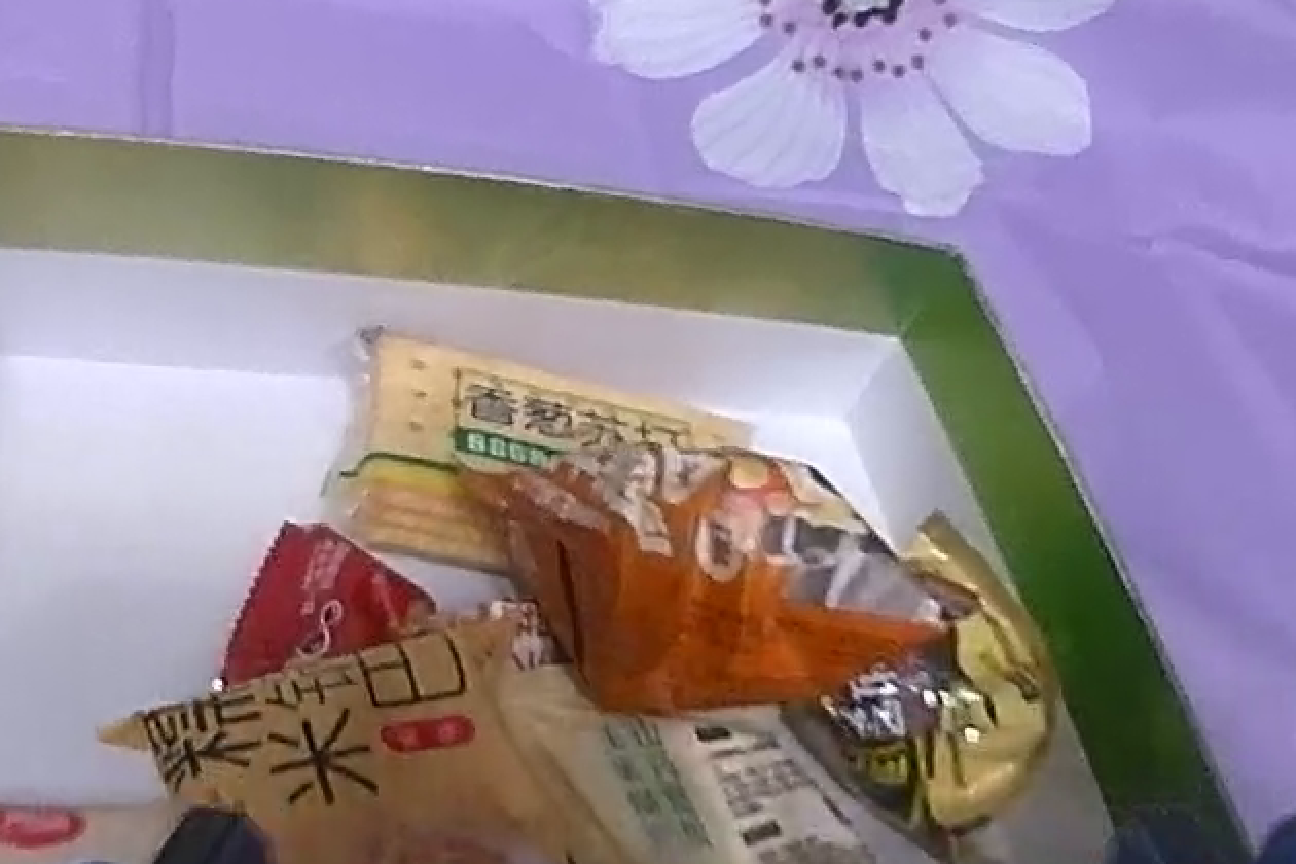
Report x, y, z in inches for the snack packet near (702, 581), relative to the camera, with axes x right, y up, z forward. -> 0.0, -0.8, 9.3
